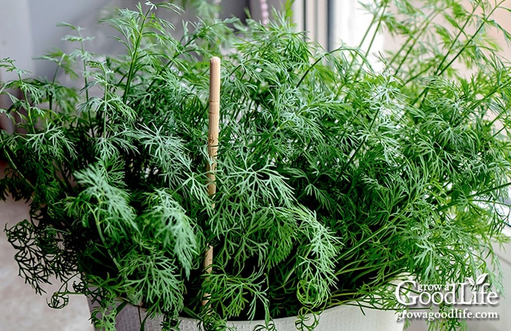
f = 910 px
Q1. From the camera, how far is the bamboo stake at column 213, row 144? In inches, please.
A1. 32.1 in

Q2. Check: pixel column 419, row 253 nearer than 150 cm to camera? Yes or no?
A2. Yes

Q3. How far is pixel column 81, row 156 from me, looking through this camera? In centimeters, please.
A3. 90.1 cm

